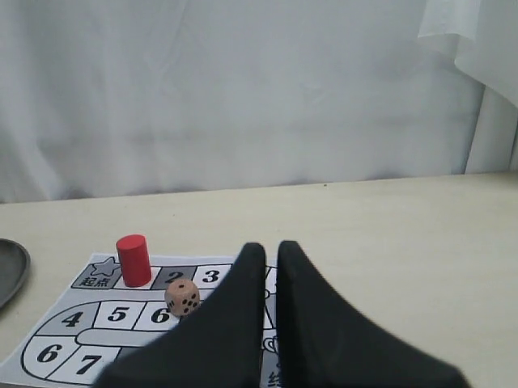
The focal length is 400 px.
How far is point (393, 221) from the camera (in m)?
0.597
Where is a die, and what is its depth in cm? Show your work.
Pixel: (182, 293)
Opposite edges: (166, 304), (198, 289)
Size in the image = √((198 - 166)² + (304 - 289)²) = 35 px
Actual size ≈ 3.6 cm
Distance = focal length · actual size / size in the image = 400 · 3.6 / 35 = 41.1 cm
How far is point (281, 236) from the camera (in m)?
0.570
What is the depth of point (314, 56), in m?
0.661
